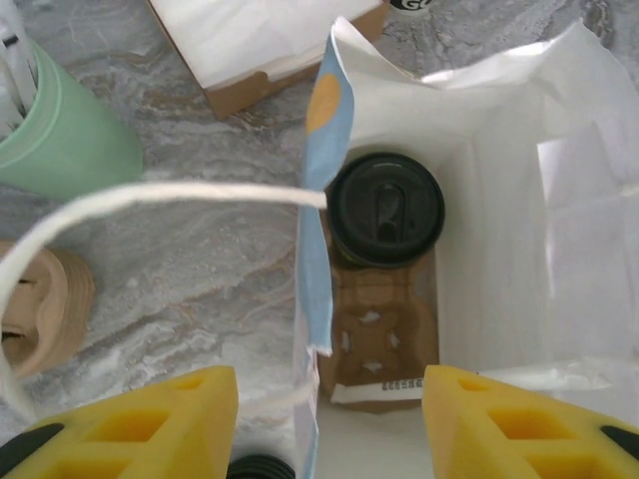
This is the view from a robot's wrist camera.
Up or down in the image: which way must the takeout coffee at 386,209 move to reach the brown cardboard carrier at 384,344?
down

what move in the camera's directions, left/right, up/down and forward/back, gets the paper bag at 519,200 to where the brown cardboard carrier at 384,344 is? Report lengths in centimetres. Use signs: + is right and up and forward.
[-5.0, -12.4, +16.5]

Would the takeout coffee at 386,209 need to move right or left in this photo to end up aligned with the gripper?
left

